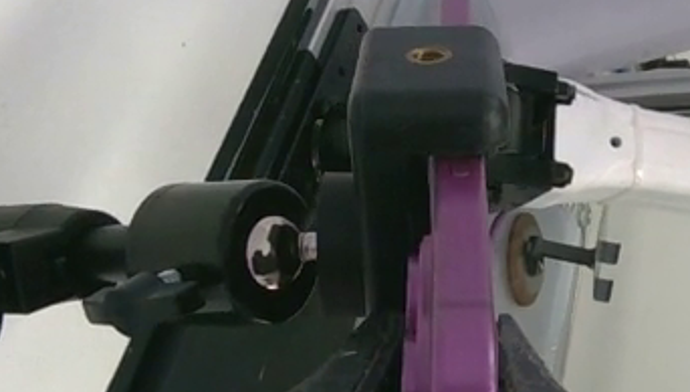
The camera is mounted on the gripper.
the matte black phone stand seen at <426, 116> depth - 13.4 cm
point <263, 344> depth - 49.6 cm
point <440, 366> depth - 9.8 cm
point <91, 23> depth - 40.2 cm
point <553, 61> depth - 87.8 cm
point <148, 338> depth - 42.3 cm
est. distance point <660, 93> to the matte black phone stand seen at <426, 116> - 71.5 cm
